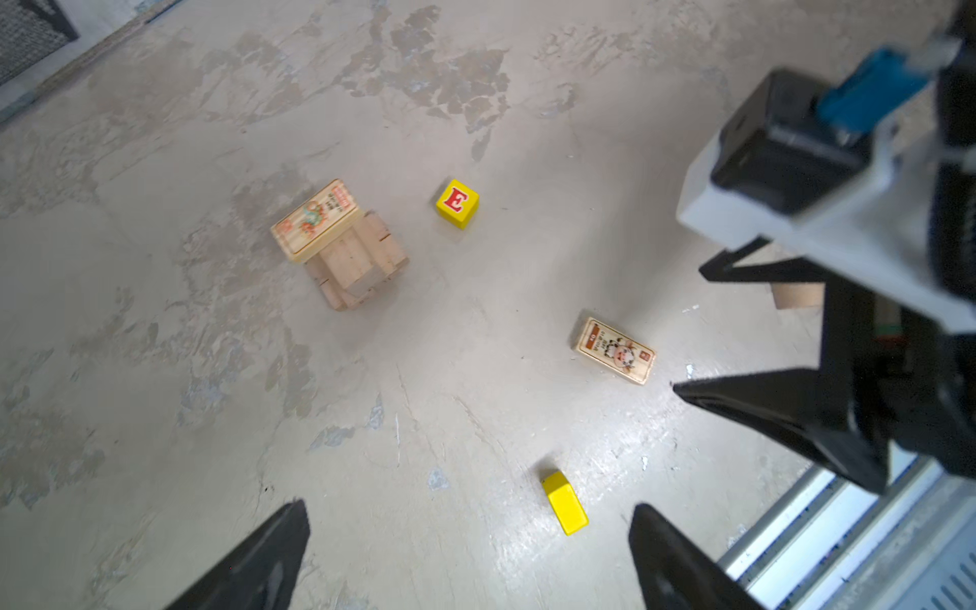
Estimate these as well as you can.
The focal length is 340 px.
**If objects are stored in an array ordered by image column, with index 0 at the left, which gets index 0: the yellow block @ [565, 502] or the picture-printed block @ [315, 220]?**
the picture-printed block

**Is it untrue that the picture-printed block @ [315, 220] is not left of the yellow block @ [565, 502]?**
yes

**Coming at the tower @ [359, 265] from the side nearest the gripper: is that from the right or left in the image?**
right

